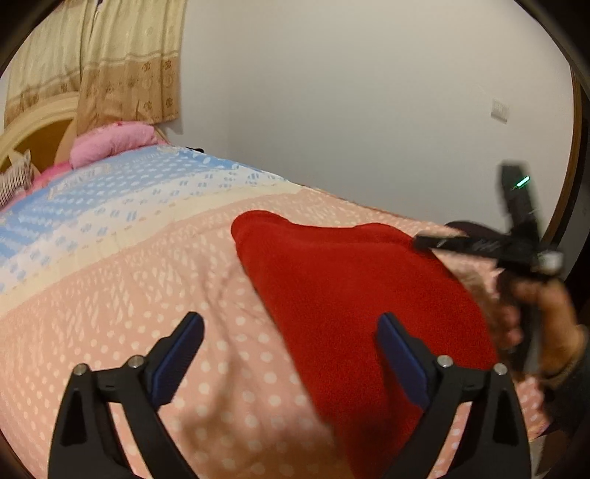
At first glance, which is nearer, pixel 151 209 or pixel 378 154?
pixel 151 209

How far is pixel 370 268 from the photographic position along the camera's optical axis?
20.4cm

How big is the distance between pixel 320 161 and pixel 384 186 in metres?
0.434

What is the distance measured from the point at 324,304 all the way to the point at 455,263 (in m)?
0.235

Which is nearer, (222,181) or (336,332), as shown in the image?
(336,332)

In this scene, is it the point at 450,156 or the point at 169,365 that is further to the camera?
the point at 450,156

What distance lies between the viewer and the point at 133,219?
14.48 inches

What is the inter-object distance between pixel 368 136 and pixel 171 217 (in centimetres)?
106.7

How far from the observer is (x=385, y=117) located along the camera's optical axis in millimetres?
911

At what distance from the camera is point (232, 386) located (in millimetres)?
158

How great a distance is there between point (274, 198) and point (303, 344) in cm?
38.9

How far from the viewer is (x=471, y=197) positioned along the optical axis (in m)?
0.792

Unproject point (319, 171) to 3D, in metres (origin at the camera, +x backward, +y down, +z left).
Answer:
(-1.368, -0.518, -0.198)

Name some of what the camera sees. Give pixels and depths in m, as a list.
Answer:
- pink dotted bedspread (147, 294): 0.232 m

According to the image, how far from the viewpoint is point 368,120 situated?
98.2cm

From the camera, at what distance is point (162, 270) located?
10.60 inches

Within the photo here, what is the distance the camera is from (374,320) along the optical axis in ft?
0.490

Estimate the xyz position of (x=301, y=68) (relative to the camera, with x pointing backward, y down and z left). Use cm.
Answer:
(-105.2, -113.9, -8.1)
